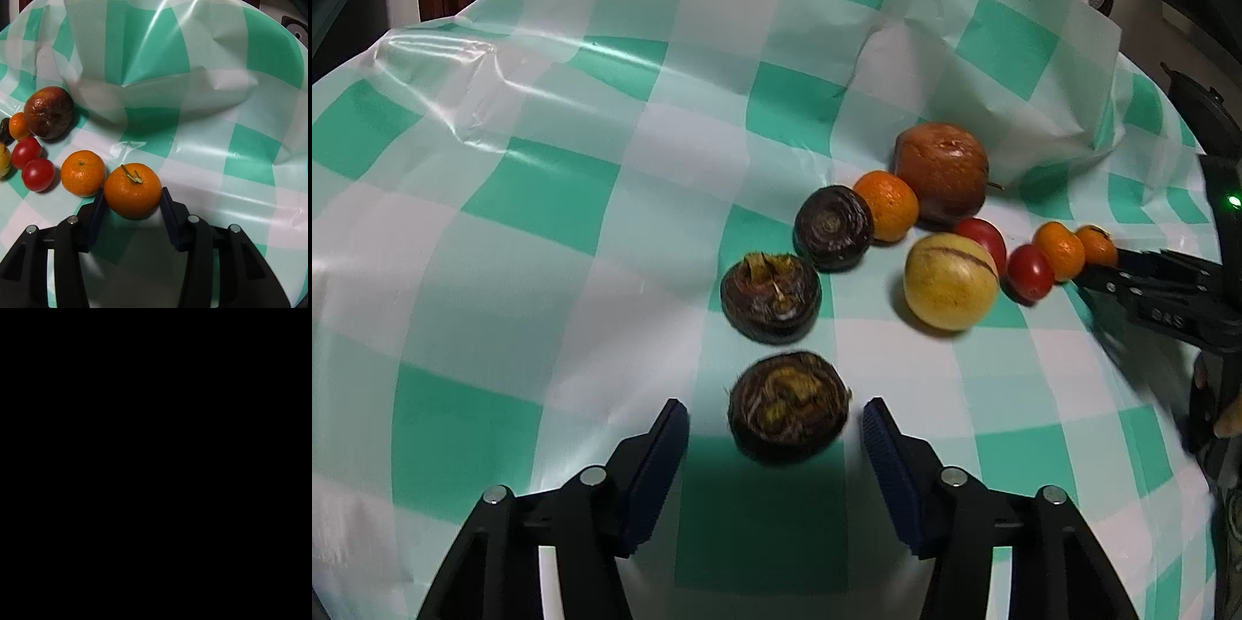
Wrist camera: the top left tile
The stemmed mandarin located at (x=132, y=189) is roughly 4cm across.
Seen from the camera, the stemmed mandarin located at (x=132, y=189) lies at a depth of 10cm.
